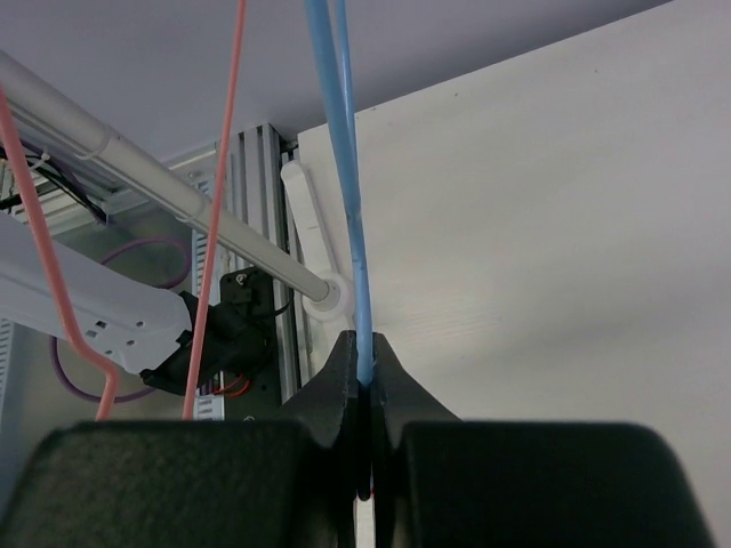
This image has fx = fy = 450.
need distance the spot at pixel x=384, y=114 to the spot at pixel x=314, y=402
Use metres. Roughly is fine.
Approx. 0.53 m.
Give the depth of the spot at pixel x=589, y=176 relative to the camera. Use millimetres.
Approx. 460 mm.
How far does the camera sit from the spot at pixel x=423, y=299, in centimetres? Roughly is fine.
Approx. 48 cm.
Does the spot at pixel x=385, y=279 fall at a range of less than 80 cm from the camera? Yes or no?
Yes.
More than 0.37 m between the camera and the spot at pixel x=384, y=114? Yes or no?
Yes.
